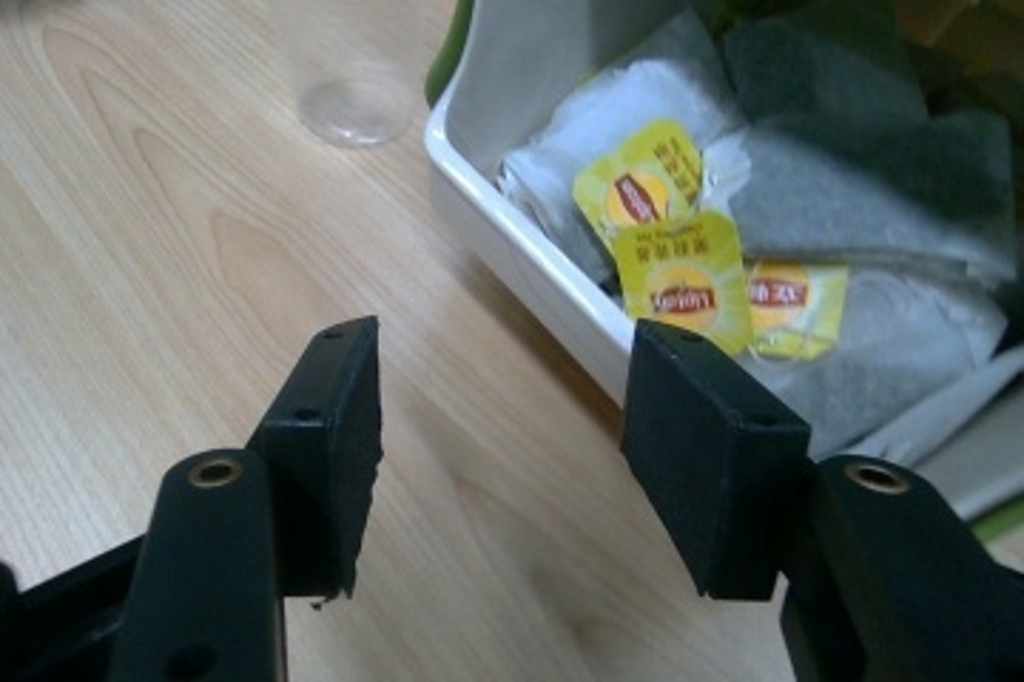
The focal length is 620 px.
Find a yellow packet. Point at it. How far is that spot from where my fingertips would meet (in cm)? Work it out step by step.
Where the fingertips would meet: at (491, 376), depth: about 11.2 cm
Yellow packet: at (797, 291), depth: about 13.2 cm
Forward = object depth - fingertip depth = 13.2 - 11.2 = 2.0 cm
Right of the fingertips: about 6.8 cm
Down from the fingertips: about -1.7 cm
Total distance = sqrt(forward^2 + right^2 + down^2) = sqrt(2.0^2 + 6.8^2 + (-1.7)^2) = 7.3 cm
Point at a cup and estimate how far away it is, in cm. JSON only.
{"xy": [348, 38], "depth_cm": 20.1}
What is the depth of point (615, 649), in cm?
14.7
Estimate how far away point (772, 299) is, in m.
0.134
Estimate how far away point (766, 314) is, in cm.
13.4
